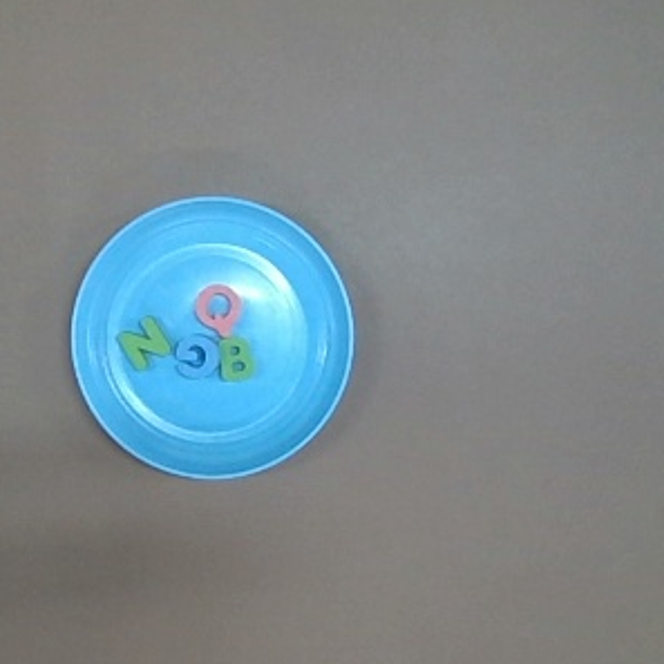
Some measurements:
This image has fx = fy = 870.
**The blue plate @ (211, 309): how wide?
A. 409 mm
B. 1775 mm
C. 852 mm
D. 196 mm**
D. 196 mm

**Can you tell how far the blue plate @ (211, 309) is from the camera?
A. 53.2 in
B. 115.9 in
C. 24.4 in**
C. 24.4 in

